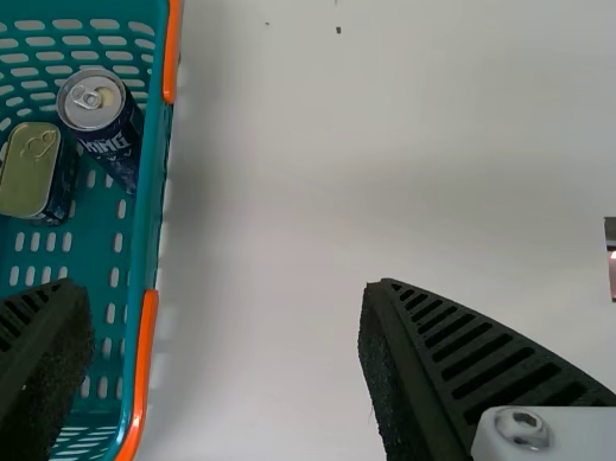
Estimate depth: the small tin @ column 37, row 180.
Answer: In camera coordinates, the small tin @ column 37, row 180 has a depth of 45 centimetres.
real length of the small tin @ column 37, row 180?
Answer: Based on the photo, the length of the small tin @ column 37, row 180 is estimated at 10 centimetres.
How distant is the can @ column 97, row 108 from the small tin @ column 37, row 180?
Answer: Measured in 3D, the distance from the small tin @ column 37, row 180 to the can @ column 97, row 108 is 14 centimetres.
